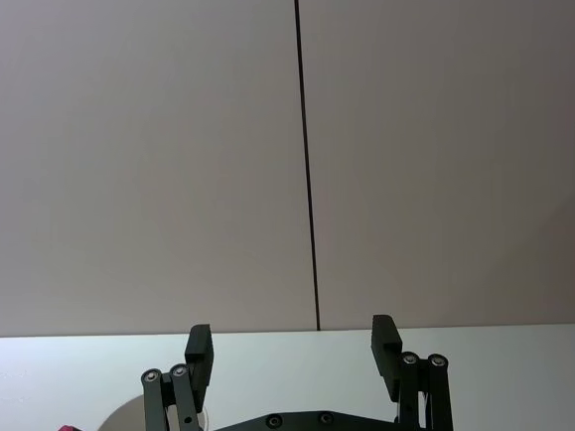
<question>The spot at (x=168, y=40) and the spot at (x=248, y=197): which of them is farther from the lens?</question>
<answer>The spot at (x=248, y=197).</answer>
<question>Looking at this photo, would you say the spot at (x=361, y=360) is nearer to the camera than the spot at (x=549, y=418)?</question>
<answer>No.</answer>
<question>Range to the spot at (x=76, y=399)? A rough figure will do. Write numbers in words.</question>
<answer>Forty-nine centimetres.</answer>
